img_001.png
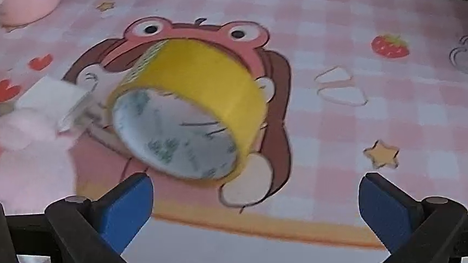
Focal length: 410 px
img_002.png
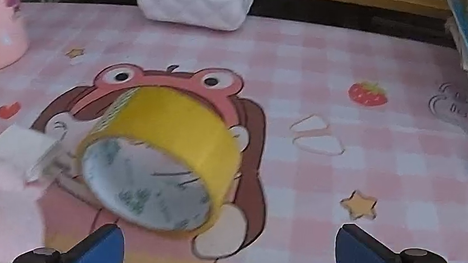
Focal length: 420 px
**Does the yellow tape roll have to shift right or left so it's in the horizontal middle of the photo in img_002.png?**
right

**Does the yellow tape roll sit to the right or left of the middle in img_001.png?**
left

